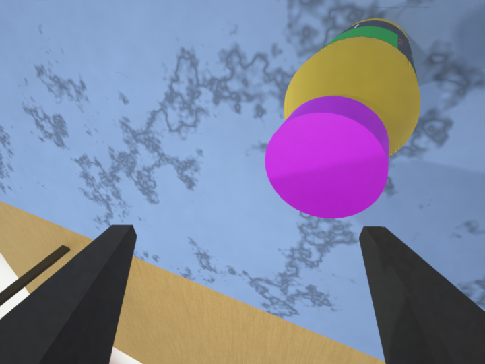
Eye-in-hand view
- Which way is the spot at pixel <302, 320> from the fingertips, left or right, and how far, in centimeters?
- Right 7.2 centimeters
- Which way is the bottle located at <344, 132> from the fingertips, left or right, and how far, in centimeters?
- Right 2.1 centimeters
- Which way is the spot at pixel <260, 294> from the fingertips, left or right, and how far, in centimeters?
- Right 1.9 centimeters
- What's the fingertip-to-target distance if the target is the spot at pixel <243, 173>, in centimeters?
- Around 16.3 centimeters
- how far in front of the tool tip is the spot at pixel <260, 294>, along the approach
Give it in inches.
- Around 4.2 inches
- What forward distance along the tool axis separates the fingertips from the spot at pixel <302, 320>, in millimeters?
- Around 81 millimeters
